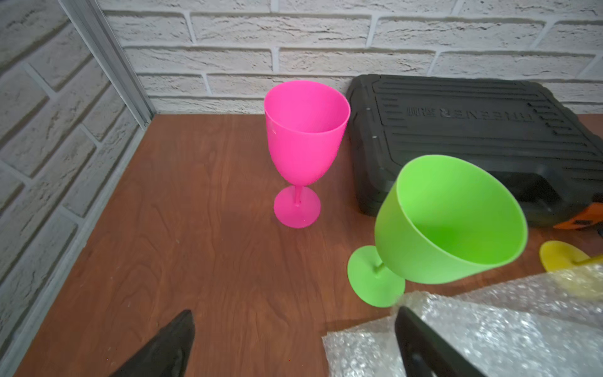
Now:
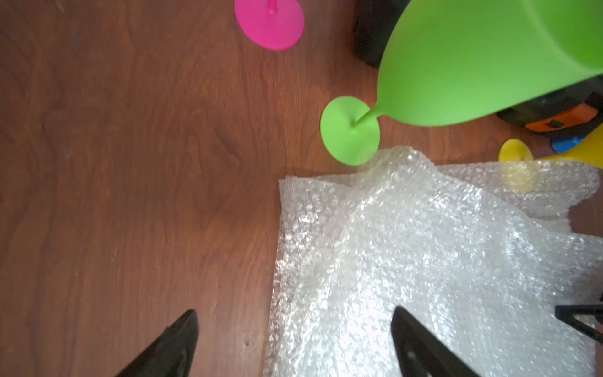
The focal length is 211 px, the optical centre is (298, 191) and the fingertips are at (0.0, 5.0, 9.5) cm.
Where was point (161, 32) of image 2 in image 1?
[230, 238]
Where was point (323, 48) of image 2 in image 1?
[337, 215]
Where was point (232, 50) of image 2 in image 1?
[274, 236]
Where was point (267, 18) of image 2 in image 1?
[295, 209]
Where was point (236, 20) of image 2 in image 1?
[276, 217]
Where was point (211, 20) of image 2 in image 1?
[260, 221]
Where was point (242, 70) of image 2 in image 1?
[282, 248]
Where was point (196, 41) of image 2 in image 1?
[251, 237]
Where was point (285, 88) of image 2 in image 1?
[314, 253]
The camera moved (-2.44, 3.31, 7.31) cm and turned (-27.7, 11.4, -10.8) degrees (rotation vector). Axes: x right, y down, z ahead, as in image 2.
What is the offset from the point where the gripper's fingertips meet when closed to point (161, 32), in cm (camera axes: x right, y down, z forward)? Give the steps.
Match in image 1: (230, 238)
Lens distortion: small, but non-square pixels can throw off triangulation
Depth by eye ≈ 19.2 cm
Right of the camera ≈ -12.4 cm
Down from the camera ≈ -13.6 cm
From the fingertips = (right, down, depth) − fingertips = (-12.4, -13.6, 19.2) − (0.0, 5.0, 9.5) = (-12.4, -18.6, 9.7) cm
Between the fingers? no
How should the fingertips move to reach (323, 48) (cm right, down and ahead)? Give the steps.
Match in image 1: (337, 215)
Lens distortion: small, but non-square pixels can throw off triangulation
Depth by eye ≈ 23.4 cm
Right of the camera ≈ 2.8 cm
Down from the camera ≈ -14.9 cm
From the fingertips = (right, down, depth) − fingertips = (2.8, -14.9, 23.4) − (0.0, 5.0, 9.5) = (2.8, -19.9, 13.9) cm
Between the fingers? no
